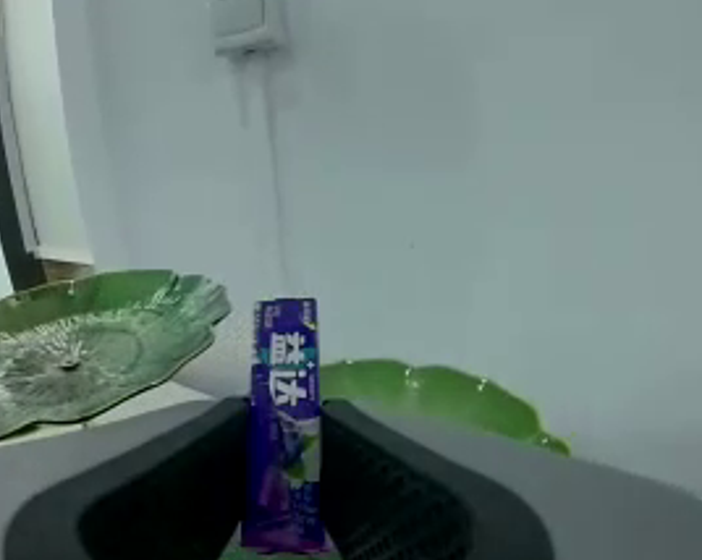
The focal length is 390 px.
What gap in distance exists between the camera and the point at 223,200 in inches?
20.34

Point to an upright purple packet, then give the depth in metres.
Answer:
(292, 425), 0.109 metres

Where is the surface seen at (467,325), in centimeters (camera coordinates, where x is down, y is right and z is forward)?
(5.7, 14.1, 48.2)

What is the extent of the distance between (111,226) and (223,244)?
221 millimetres

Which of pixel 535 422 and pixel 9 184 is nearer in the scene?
pixel 535 422

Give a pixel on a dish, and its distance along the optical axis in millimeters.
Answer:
(58,346), 183 millimeters

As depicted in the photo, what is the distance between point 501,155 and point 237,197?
33.5 centimetres

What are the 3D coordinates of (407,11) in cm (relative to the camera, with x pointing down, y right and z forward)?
(-28.2, 6.8, 36.4)

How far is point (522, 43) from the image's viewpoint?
0.346 metres

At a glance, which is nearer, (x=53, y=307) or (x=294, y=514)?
(x=294, y=514)

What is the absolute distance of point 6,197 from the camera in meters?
1.128

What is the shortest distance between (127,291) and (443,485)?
9.01 inches

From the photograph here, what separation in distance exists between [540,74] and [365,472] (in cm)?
40.8

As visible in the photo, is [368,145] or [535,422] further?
[368,145]

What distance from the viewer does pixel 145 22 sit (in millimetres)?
440

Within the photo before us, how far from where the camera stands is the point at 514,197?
410 millimetres

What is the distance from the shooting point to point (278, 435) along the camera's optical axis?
108 millimetres

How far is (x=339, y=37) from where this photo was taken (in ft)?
1.294

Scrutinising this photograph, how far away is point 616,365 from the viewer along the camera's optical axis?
1.450ft
